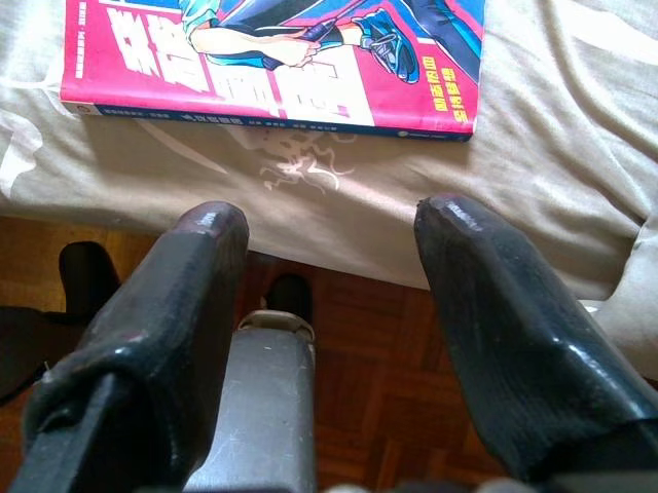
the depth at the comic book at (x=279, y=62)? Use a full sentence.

Seen from the camera, the comic book at (x=279, y=62) lies at a depth of 21.8 cm.

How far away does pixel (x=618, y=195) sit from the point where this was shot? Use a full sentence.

Along the camera's viewing axis, pixel (x=618, y=195) is 22.2 cm out.

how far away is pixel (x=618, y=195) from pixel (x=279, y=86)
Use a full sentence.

The straight-line distance between pixel (x=279, y=86) and pixel (x=618, y=195) is 19.3 cm.

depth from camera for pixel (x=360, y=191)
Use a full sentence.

The depth of pixel (x=360, y=191) is 23.7 cm.

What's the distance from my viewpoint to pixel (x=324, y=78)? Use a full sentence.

Pixel (x=324, y=78) is at a depth of 21.9 cm.

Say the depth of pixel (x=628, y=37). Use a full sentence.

Pixel (x=628, y=37) sits 21.6 cm from the camera.

